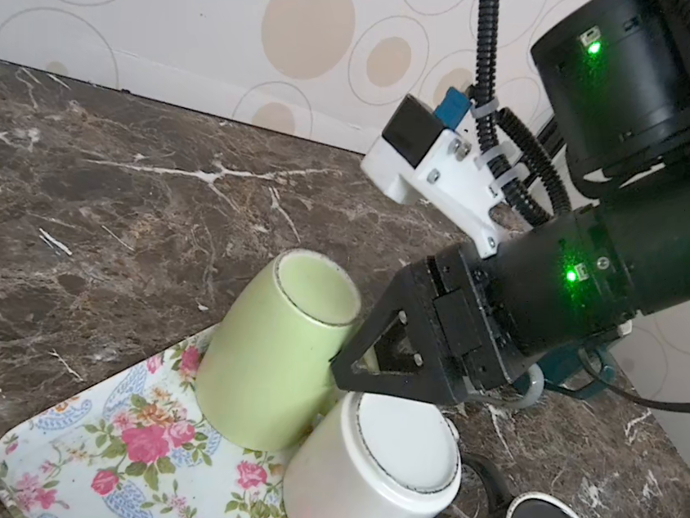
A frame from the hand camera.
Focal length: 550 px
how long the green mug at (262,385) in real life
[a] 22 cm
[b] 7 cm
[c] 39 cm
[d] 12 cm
[d]
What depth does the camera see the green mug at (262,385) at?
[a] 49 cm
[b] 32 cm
[b]
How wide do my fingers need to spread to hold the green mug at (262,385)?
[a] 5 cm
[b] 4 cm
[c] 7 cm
[c]
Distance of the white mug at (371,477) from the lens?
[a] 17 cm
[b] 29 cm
[b]
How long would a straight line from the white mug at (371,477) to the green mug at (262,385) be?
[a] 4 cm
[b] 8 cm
[b]
